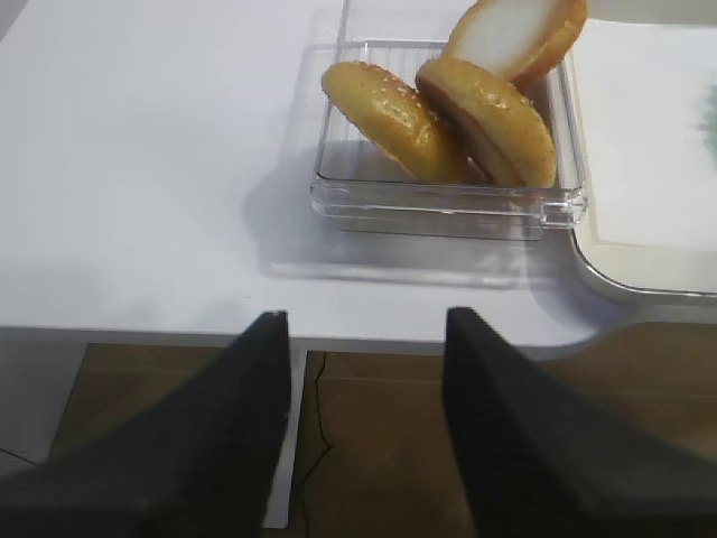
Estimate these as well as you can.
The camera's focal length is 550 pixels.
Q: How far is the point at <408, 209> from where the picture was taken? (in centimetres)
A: Around 30.5 cm
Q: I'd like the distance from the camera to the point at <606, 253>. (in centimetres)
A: Around 31.5 cm
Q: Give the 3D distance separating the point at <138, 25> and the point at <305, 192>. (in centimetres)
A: Around 24.3 cm
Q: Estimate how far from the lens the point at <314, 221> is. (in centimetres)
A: Around 35.5 cm
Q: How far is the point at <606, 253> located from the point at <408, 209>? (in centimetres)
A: Around 11.7 cm
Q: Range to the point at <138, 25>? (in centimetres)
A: Around 47.7 cm
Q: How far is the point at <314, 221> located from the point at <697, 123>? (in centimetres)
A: Around 27.7 cm
